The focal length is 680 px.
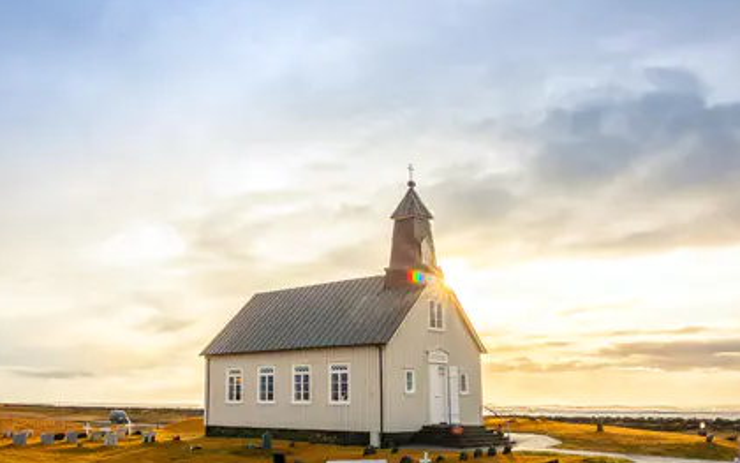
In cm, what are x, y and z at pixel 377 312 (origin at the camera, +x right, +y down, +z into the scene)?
(26, 389, 3147)

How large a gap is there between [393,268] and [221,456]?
1259cm

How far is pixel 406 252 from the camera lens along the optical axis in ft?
110

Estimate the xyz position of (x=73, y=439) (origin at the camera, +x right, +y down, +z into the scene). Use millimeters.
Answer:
(-15221, 10674, 32326)

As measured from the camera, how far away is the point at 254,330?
35.4m

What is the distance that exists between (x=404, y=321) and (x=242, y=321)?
11.0m

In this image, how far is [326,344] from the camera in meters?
30.9

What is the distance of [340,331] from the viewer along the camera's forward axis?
102ft

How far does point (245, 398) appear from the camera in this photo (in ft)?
111

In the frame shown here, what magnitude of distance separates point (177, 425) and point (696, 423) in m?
55.3

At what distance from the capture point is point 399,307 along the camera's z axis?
31.1 meters

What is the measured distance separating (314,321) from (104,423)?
128 ft

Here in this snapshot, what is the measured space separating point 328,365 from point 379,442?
4.36m

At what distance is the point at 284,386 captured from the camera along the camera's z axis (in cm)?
3229

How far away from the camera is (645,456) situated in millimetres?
30078

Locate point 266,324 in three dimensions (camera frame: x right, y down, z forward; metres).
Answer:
(-5.54, 5.06, 35.28)

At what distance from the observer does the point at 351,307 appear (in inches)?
1303

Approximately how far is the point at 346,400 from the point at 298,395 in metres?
2.96
